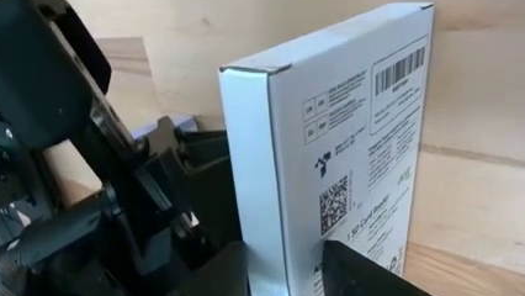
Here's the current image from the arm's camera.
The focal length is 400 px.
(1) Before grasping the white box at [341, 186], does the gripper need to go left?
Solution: nope
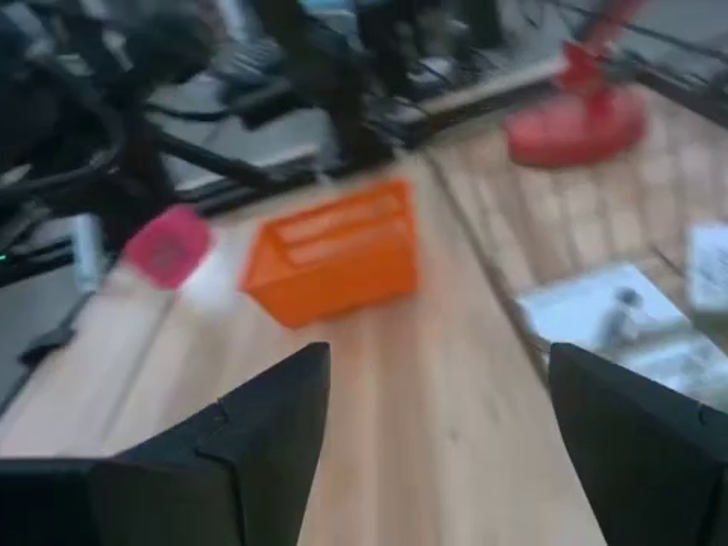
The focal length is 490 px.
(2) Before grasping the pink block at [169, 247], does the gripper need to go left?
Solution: yep
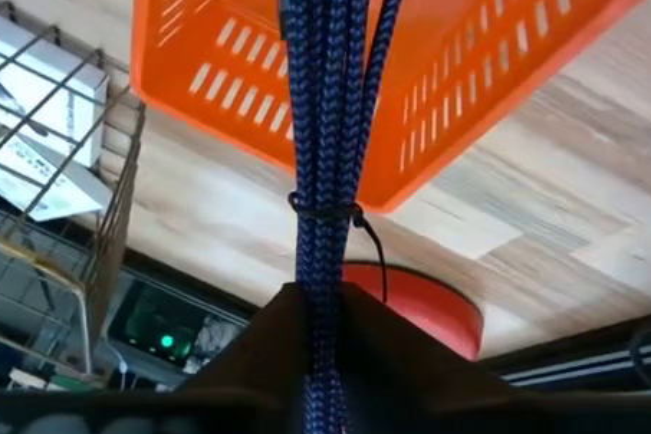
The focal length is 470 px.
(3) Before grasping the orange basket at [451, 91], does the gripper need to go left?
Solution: nope
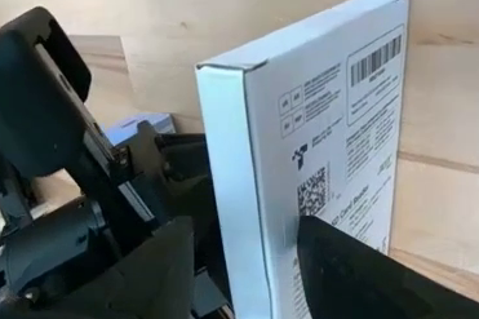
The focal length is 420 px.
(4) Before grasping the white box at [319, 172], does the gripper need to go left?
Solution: nope
